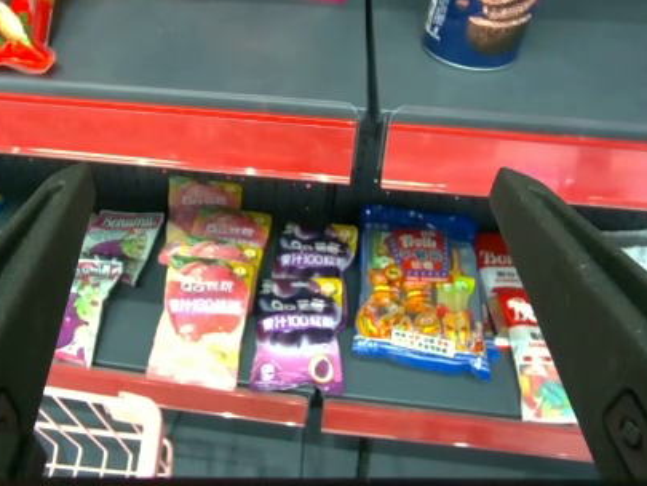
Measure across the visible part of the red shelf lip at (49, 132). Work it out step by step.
Real size ~ 4.0 cm
Endpoints: (47, 156), (52, 97)
Size in the image = sqrt((52 - 47)**2 + (156 - 97)**2) = 59 px
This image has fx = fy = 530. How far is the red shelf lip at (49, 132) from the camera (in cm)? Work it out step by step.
Depth = focal length * real size / size in the image = 530 * 4.0 / 59 = 35.9 cm
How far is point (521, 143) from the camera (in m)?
0.317
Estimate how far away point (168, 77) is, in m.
0.352
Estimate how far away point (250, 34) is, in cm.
40.0
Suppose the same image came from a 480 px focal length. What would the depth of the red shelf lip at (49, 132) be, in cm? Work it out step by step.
Depth = focal length * real size / size in the image = 480 * 4.0 / 59 = 32.5 cm
